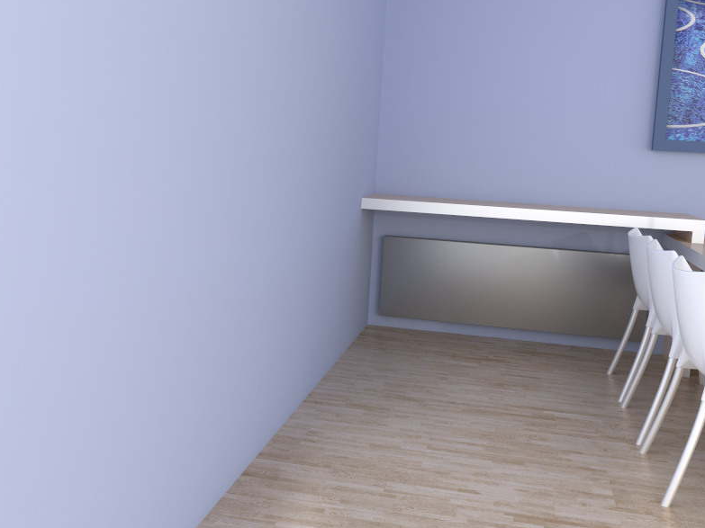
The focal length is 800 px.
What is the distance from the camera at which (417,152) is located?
493 centimetres

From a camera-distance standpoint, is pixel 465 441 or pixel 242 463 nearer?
pixel 242 463

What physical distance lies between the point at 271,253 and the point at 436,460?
3.21ft

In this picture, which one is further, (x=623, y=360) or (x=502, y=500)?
(x=623, y=360)

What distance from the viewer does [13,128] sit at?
132 centimetres

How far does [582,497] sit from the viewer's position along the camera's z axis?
2.76 m

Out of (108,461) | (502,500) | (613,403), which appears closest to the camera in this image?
(108,461)

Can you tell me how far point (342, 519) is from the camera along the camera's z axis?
8.16 feet

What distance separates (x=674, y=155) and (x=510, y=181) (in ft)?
3.04

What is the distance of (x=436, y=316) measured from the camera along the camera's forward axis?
4.96m

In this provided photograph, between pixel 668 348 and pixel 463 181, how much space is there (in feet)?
4.97

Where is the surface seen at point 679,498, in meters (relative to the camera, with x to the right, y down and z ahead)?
(1.11, 0.80, 2.80)

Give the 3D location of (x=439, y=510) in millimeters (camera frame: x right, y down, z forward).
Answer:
(277, 786, 2592)

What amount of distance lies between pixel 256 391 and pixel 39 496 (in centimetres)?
136

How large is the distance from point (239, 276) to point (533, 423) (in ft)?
5.23

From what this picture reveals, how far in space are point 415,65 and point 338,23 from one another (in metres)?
1.30

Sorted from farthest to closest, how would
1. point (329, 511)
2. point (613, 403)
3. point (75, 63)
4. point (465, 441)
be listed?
point (613, 403), point (465, 441), point (329, 511), point (75, 63)

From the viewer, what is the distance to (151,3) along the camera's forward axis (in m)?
1.78

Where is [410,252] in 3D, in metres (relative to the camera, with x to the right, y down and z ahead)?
(0.35, -0.07, 4.94)

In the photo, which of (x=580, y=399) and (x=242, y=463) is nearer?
(x=242, y=463)

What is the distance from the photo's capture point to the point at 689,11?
4.46 meters

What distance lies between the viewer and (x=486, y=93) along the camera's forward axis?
15.7 feet

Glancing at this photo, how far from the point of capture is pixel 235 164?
2429 millimetres
